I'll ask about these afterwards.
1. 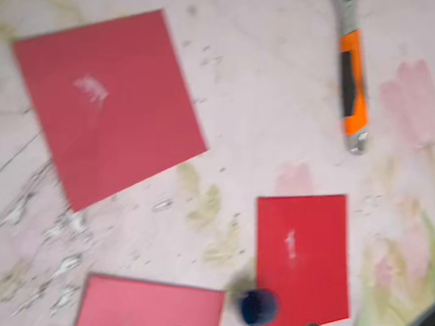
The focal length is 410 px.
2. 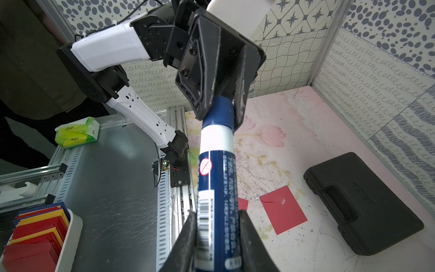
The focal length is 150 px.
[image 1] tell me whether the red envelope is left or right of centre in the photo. left
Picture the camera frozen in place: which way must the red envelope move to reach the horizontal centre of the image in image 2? left
